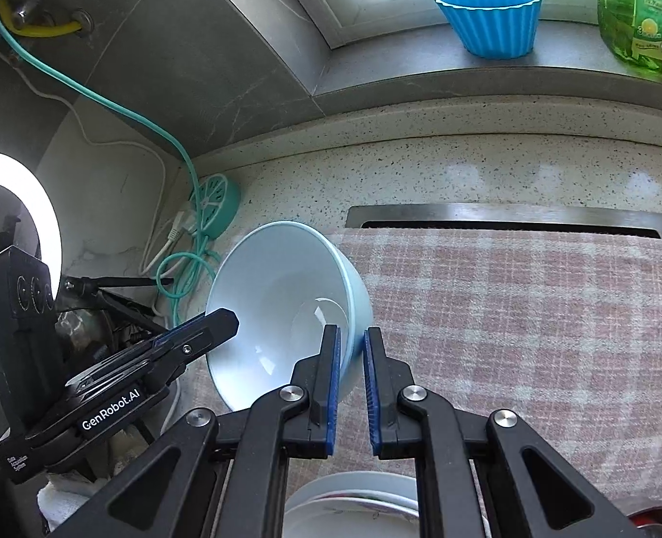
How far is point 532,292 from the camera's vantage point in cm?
19.3

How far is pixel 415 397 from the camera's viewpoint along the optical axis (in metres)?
0.078

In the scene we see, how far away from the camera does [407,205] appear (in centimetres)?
30.3

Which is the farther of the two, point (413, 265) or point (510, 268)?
point (413, 265)

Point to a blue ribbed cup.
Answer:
[492, 16]

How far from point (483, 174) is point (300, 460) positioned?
1.128 ft

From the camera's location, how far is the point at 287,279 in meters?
0.173

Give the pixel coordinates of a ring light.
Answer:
[50, 231]

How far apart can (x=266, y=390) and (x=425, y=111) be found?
304 mm

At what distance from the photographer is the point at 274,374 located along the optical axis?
171 millimetres

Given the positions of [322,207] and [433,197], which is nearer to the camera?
[433,197]

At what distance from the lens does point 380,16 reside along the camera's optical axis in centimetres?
27.6

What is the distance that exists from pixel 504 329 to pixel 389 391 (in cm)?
16.2

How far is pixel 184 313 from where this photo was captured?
44.0 cm

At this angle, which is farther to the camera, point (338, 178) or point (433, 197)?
point (338, 178)

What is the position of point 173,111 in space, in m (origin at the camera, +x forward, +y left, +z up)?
(0.373, 0.251, 0.243)

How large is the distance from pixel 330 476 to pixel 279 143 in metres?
0.410

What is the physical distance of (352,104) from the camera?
0.316m

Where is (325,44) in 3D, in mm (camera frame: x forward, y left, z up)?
(328, 12, 308)
